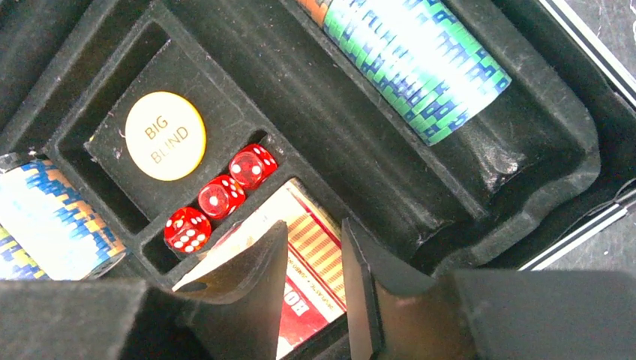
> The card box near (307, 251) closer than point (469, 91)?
No.
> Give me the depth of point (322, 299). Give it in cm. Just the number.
15.6
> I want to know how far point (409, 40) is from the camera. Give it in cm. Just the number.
12.4
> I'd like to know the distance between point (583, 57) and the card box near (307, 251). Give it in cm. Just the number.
13.4
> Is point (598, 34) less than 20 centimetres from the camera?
Yes.
